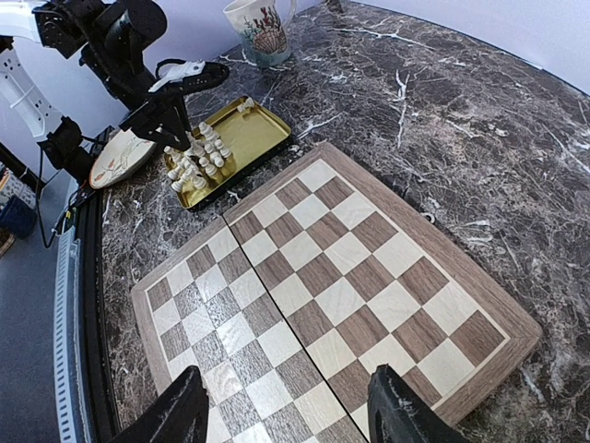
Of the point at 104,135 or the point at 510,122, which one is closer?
the point at 510,122

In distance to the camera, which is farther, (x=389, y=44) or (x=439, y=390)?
(x=389, y=44)

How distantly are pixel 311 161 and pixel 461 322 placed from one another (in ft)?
0.722

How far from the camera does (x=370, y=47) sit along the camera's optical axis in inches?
18.99

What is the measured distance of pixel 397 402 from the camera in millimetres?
70

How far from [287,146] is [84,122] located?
26.31 inches

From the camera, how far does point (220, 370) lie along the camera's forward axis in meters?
0.240

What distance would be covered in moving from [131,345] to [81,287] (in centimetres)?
17.2

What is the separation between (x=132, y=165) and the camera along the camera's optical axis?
0.496 metres

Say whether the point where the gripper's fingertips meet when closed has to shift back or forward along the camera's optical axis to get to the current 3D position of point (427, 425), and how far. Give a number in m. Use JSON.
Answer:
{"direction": "back", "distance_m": 0.036}

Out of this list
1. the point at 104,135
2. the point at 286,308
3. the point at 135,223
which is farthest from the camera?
the point at 104,135

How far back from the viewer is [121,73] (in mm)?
327

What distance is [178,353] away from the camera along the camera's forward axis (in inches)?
10.38

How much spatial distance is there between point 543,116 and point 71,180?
931mm

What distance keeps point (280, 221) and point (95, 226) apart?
1.246 ft

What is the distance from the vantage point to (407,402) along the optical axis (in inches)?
2.69

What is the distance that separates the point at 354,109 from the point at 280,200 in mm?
180

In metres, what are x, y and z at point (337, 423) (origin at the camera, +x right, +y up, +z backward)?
(0.035, -0.138, -0.186)

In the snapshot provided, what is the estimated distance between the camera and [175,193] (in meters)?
0.444

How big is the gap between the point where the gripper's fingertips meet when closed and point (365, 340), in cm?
13.8

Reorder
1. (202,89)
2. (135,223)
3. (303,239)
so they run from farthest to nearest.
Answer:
(135,223)
(202,89)
(303,239)

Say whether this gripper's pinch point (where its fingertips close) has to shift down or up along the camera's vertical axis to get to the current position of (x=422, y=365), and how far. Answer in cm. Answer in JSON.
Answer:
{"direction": "down", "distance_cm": 4.6}

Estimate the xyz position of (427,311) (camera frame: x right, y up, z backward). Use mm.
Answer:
(102, -65, -208)

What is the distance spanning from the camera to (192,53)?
0.718 m

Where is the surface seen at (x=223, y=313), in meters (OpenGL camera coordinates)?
(-0.056, -0.081, -0.271)

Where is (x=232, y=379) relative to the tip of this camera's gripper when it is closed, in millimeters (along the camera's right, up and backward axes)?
(-44, -75, -139)

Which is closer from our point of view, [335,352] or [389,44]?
[335,352]
